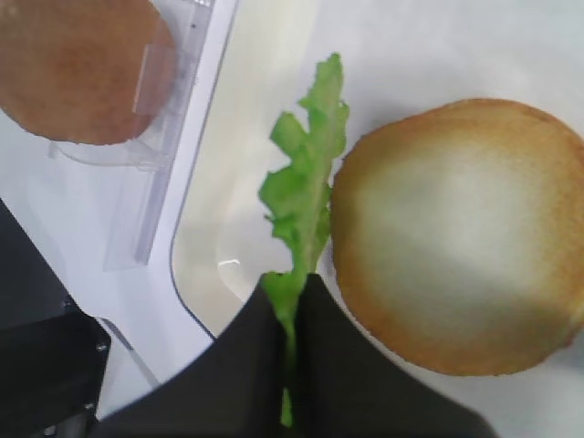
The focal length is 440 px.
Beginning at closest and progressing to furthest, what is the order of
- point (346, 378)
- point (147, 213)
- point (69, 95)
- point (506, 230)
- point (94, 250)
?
point (346, 378)
point (506, 230)
point (69, 95)
point (147, 213)
point (94, 250)

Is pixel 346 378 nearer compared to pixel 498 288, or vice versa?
pixel 346 378

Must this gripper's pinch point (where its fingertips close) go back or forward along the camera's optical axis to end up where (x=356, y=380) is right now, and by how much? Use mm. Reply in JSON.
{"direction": "back", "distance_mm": 54}

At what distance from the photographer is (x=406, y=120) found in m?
0.161

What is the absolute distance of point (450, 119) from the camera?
15.0 cm

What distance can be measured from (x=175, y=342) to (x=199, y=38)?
0.635 ft

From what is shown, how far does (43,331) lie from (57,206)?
0.112 metres

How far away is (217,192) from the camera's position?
0.243 m

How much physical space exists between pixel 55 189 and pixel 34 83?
0.701ft

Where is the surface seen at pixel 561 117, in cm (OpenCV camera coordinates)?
(8.4, -2.8, 14.2)

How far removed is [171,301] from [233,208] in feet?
0.309

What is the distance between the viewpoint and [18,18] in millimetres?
209

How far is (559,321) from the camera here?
0.433 ft

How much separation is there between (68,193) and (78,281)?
7.7cm

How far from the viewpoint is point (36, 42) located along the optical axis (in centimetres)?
21.7

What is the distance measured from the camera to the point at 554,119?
5.27 inches

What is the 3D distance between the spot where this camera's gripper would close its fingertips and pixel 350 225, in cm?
6.0

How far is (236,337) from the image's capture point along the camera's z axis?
0.084m

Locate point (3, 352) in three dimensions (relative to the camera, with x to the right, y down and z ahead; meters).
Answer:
(-0.238, 0.121, 0.367)

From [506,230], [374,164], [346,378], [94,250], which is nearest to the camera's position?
[346,378]

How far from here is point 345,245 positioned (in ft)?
0.584

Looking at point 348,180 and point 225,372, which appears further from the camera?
point 348,180

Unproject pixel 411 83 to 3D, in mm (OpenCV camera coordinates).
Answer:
(46, -47, 174)

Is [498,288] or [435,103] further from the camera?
[435,103]

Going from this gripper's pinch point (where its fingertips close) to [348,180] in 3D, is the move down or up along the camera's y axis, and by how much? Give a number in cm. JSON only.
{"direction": "up", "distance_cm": 3.5}

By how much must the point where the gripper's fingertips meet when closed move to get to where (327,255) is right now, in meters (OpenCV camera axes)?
(0.016, -0.001, 0.086)
